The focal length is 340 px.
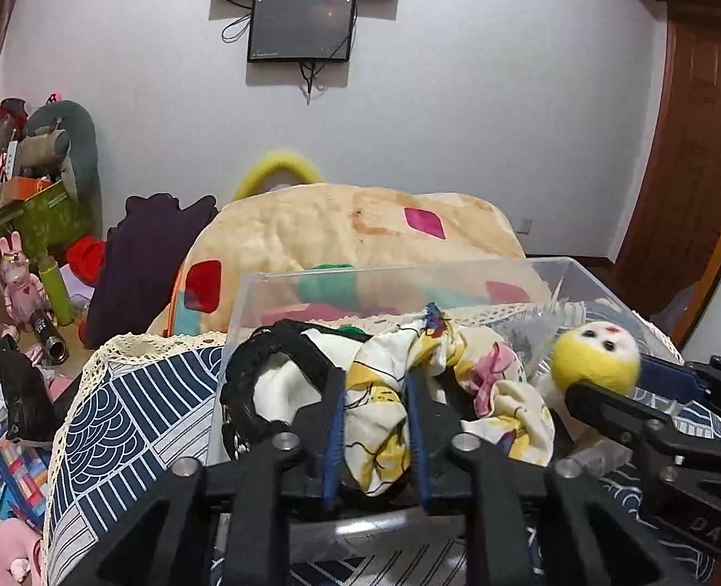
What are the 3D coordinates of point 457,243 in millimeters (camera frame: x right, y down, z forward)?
(199, -102, 671)

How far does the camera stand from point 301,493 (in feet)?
0.213

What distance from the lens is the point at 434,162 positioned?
56.83 inches

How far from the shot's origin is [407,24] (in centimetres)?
105.8

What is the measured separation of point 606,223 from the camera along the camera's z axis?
1.787m

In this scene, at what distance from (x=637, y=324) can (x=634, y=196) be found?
229.0cm

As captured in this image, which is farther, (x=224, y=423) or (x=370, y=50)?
(x=370, y=50)

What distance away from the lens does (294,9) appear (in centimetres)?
91.5

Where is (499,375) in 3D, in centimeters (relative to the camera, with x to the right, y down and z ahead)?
(5.2, 3.1, 11.6)

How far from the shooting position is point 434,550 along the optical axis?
13.1 cm

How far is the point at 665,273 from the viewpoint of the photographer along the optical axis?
140.3 centimetres

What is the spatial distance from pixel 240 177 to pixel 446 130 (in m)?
0.942

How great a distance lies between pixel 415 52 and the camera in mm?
1138

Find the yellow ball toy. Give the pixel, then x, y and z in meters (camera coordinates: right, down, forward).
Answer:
(595, 358), at (0.105, 0.030, 0.122)

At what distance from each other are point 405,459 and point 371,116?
4.717 ft

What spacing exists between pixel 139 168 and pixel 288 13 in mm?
916

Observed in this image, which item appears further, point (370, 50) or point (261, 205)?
point (370, 50)

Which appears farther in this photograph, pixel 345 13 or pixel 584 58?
pixel 584 58
